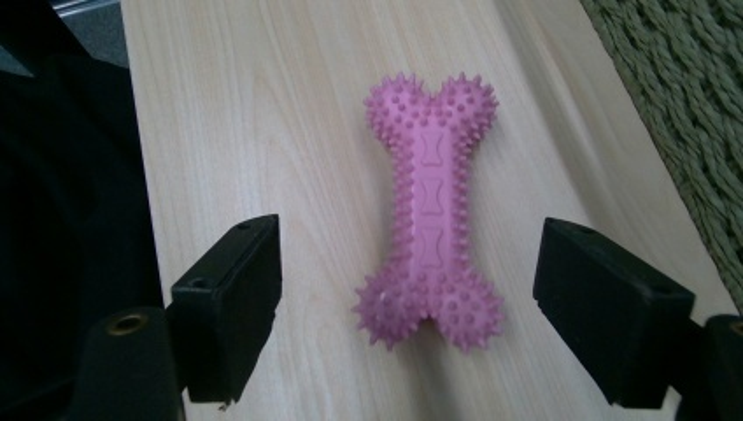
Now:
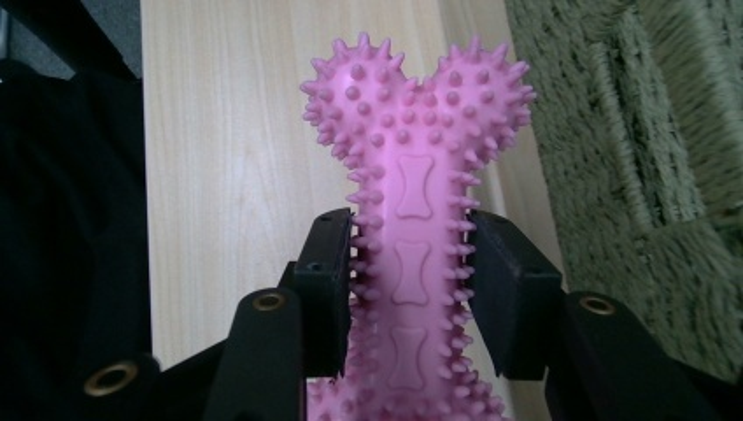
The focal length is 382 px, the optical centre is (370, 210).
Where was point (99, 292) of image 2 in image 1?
[92, 287]
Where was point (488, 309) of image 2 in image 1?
on the gripper
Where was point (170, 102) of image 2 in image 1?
[159, 40]
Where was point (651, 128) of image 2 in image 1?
out of view
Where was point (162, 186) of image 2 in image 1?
[158, 130]
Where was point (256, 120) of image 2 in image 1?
[261, 43]
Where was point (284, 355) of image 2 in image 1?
on the gripper
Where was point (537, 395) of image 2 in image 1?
hidden
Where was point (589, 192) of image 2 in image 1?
[683, 21]
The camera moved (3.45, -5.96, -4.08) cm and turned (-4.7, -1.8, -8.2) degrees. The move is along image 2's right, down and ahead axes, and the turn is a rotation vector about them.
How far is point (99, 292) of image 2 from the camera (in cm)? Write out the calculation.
Same point in image 1: (92, 287)
Lens distortion: small
Without the rotation = (92, 287) rotated by (4.7, 1.8, 8.2) degrees = (107, 215)
Disparity in y = 215 - 292 = -77 px
Pixels from centre = 215 - 210 = 5 px
Depth = (focal length × move down - pixels from centre × move ahead) / disparity = (382 × (-5.96) - 5 × (-4.08)) / (-77) = (-2276.72 - (-20.4)) / (-77) = -2256.32 / (-77) = 29.3 cm
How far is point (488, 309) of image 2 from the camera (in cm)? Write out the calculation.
Same point in image 1: it moves with the camera, so can't triangulate
Estimated depth ≈ 8.3 cm
